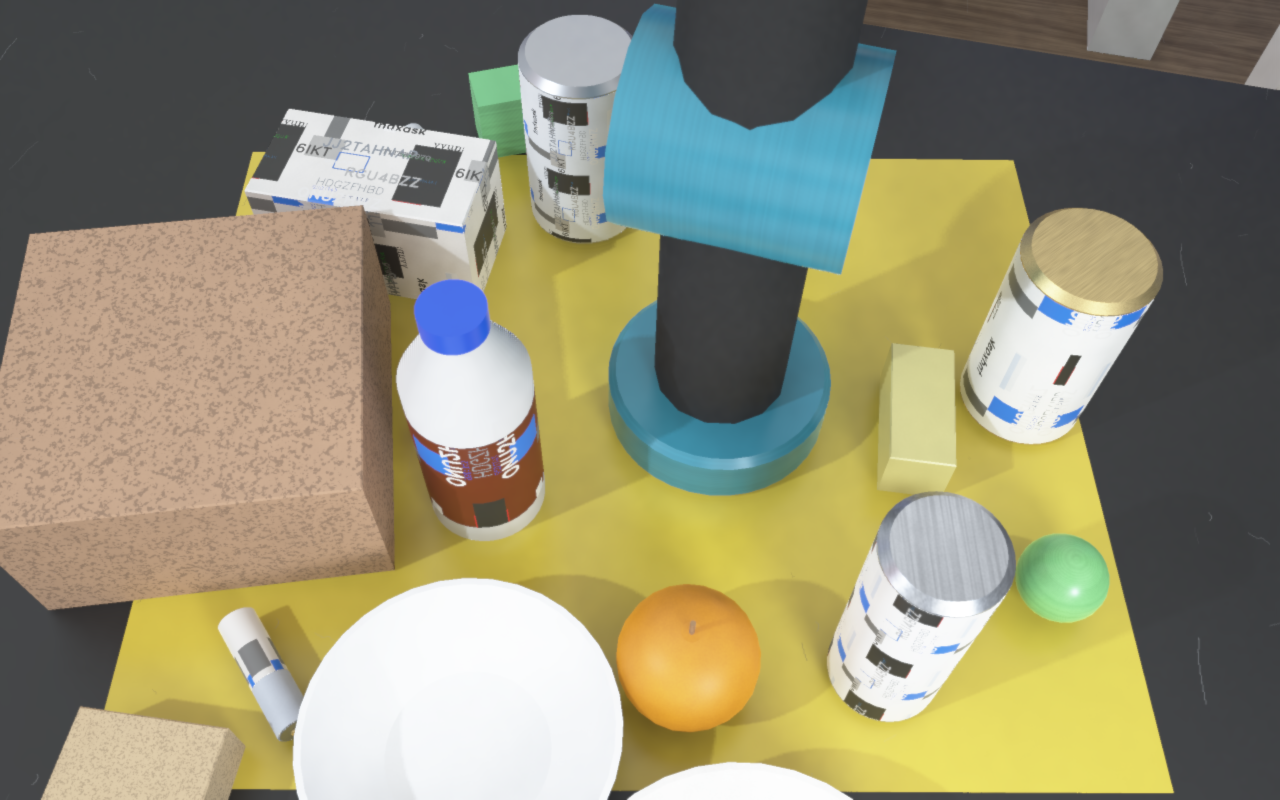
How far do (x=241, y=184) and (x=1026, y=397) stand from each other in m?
0.488

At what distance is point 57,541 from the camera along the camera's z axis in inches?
19.53

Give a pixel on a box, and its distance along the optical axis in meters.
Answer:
(398,189), 0.609 meters

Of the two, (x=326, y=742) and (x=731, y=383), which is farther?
(x=731, y=383)

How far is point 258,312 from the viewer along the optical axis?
1.792 feet

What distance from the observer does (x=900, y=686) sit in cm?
48.2

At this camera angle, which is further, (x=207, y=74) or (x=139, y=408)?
(x=207, y=74)

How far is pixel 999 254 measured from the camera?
0.686 metres

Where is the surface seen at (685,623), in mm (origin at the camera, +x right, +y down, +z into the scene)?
(20, 97, 488)

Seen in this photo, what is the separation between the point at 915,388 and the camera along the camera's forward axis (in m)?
0.589

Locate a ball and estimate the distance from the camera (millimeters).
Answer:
[1062, 578], 525 millimeters

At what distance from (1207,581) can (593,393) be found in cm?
33.2

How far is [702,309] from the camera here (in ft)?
1.646

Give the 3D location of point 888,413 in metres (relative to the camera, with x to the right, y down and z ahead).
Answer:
(0.130, 0.007, 0.587)

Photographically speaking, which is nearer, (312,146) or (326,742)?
(326,742)

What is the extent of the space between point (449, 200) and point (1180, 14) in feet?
6.879

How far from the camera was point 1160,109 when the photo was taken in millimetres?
759

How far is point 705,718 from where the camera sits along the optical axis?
487mm

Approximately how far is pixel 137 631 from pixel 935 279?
478 mm
